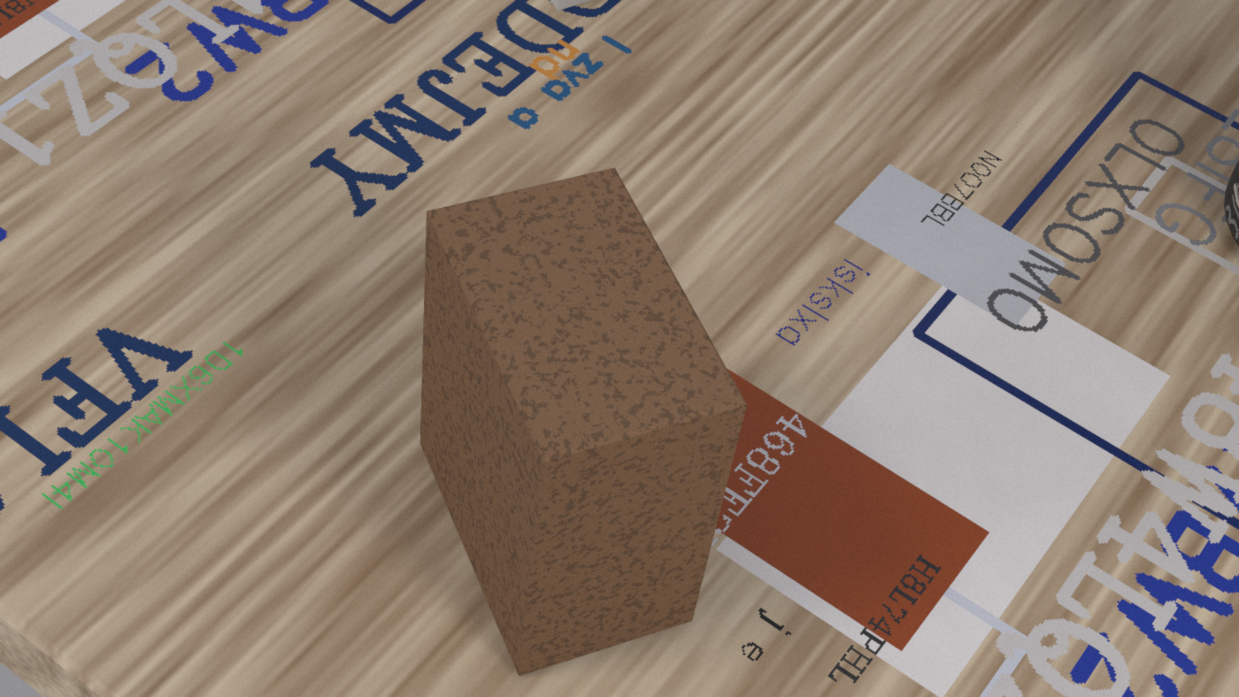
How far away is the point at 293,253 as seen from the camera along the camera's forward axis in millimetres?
473

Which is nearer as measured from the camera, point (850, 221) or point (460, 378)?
point (460, 378)

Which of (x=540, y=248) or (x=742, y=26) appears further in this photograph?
(x=742, y=26)

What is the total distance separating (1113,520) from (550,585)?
149mm

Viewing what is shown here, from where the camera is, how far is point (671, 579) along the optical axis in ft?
1.302

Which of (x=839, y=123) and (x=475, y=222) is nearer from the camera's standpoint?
(x=475, y=222)

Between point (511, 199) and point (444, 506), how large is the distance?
0.085 metres

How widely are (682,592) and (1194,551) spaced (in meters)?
0.129

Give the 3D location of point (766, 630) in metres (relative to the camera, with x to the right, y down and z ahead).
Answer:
(0.033, 0.063, 0.417)

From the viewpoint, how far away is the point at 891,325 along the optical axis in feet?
1.568

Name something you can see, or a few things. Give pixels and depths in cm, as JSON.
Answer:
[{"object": "box", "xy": [572, 416], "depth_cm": 34.7}]

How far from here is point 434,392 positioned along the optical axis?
0.411 metres

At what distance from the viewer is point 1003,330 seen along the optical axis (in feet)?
1.577

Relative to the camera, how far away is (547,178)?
0.499 meters

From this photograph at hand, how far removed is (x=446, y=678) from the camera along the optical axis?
15.82 inches

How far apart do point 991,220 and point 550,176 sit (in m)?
0.120

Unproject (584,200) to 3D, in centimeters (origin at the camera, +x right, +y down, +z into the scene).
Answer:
(-0.7, -3.0, 38.2)

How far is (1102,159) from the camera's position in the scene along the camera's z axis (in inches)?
20.65
